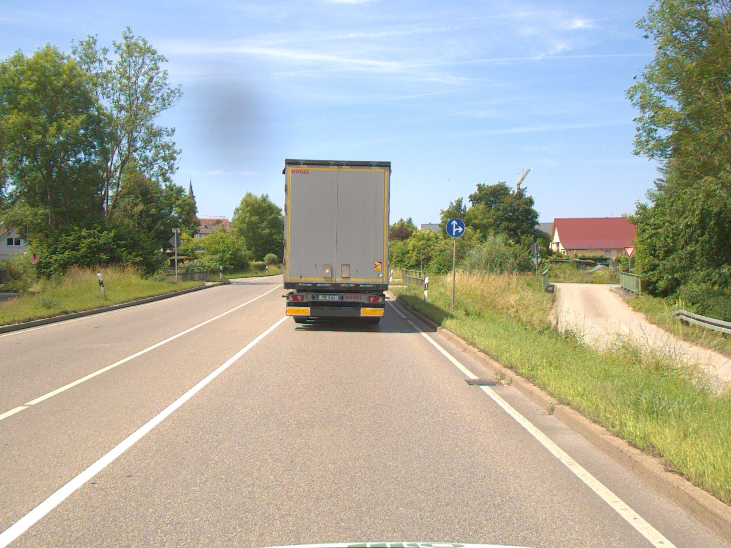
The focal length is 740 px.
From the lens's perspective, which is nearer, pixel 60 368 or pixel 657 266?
pixel 60 368

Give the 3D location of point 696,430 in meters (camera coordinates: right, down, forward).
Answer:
(2.71, 1.22, 6.04)

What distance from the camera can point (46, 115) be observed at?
42957 mm

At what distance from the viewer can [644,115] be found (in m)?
26.7

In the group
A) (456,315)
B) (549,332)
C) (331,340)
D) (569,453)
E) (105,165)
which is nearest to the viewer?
(569,453)

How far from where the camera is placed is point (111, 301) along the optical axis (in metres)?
26.1

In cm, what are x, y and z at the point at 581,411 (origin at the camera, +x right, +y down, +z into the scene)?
(216, 131, 739)

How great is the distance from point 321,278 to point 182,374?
23.3ft

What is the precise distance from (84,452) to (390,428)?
278 cm

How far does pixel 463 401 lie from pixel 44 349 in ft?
28.1

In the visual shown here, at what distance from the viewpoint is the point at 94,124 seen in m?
43.4

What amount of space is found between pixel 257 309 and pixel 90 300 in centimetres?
561

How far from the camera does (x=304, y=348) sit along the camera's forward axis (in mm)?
14128

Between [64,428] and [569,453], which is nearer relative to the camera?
[569,453]

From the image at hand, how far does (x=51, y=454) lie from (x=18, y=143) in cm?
4028

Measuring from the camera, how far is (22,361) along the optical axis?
11.8 meters

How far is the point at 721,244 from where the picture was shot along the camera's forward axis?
105 ft

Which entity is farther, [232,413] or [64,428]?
[232,413]

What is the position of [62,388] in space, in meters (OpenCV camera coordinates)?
(-3.75, 1.35, 9.14)

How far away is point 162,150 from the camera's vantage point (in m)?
56.4

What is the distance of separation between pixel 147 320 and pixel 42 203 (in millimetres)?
35466

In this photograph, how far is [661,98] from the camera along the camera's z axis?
1022 inches

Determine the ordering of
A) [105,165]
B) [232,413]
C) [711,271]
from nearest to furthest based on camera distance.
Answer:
[232,413]
[711,271]
[105,165]
